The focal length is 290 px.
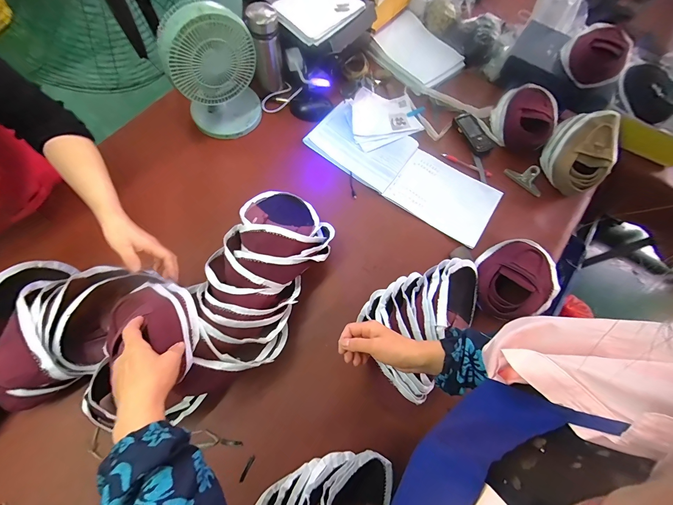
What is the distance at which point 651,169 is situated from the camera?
3.310ft

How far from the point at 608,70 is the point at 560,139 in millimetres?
311

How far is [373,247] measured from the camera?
80.5 centimetres

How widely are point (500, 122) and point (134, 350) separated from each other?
1101 millimetres

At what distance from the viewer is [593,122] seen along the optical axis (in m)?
0.820

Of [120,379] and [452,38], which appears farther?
[452,38]

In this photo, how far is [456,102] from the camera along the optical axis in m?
0.961

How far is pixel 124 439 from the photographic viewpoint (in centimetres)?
31.5

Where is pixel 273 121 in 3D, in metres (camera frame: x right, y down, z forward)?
(-0.199, -0.415, 0.916)

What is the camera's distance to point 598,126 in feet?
2.655

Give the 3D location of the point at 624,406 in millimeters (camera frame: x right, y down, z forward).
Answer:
(207, 110, 207)

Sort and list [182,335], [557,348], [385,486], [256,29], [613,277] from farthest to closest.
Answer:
[613,277] > [256,29] > [385,486] > [182,335] > [557,348]

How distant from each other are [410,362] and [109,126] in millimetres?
2145

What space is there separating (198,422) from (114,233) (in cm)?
42.0

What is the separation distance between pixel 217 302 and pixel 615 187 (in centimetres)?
141.3

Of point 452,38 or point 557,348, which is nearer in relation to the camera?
point 557,348

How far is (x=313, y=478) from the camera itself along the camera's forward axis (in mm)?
509

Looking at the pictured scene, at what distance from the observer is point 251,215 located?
0.703m

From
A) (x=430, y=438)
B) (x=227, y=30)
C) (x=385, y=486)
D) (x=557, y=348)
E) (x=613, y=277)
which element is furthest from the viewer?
(x=613, y=277)

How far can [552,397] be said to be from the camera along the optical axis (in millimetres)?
247

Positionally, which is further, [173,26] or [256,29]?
[256,29]

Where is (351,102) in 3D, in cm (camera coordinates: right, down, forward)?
(4.7, -48.5, 93.3)

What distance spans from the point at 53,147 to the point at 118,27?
0.656m
